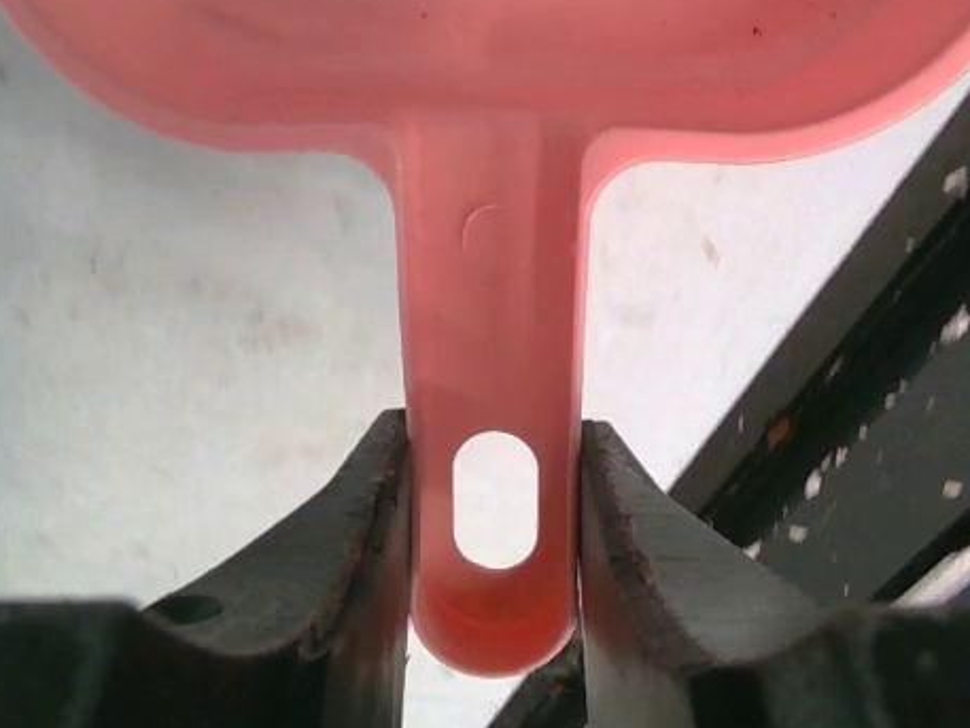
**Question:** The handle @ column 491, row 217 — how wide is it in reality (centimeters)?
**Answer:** 2.4 cm

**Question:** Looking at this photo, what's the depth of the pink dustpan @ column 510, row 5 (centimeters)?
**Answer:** 13.9 cm

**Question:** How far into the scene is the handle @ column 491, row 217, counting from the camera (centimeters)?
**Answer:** 12.1 cm

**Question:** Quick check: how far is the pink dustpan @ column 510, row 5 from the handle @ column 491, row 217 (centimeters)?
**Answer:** 3.9 cm

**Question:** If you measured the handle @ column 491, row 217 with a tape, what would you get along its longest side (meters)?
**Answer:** 0.080 m

